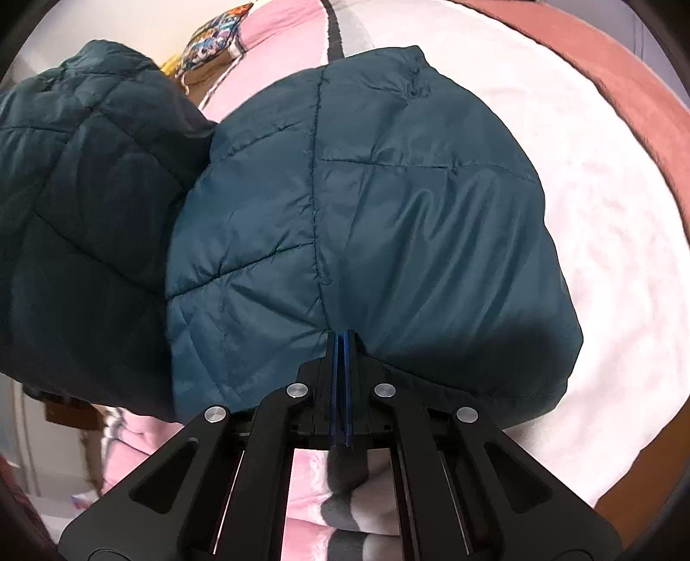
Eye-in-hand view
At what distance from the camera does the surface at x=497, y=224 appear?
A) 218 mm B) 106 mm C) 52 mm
B

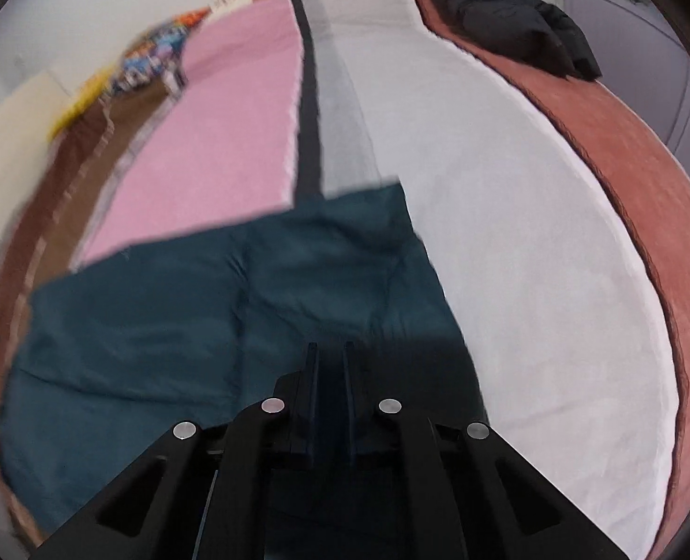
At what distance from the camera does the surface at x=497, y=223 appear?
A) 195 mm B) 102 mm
A

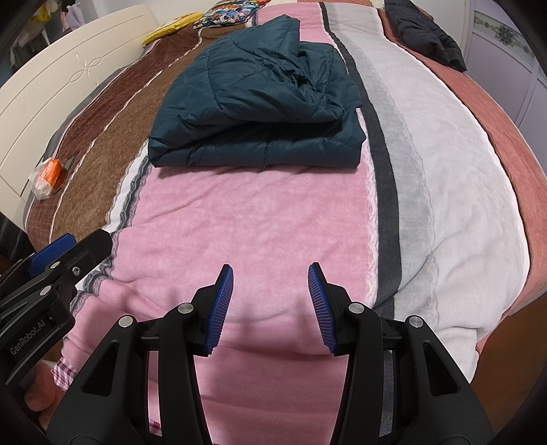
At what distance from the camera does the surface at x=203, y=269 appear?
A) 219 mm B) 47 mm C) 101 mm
A

